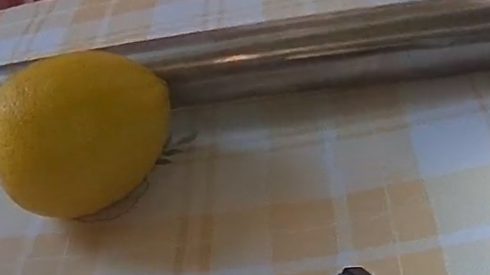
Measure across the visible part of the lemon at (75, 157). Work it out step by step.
Real size ≈ 5.3 cm
Opposite edges: (75, 53), (75, 217)
Apparent size = 217 - 53 = 164 px
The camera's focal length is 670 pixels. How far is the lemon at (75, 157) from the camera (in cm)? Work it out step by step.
Depth = focal length · real size / apparent size = 670 · 5.3 / 164 = 21.7 cm
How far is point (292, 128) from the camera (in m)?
0.233
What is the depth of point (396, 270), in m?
0.172
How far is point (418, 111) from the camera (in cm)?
22.1
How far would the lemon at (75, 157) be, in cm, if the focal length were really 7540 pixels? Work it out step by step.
Depth = focal length · real size / apparent size = 7540 · 5.3 / 164 = 243.7 cm
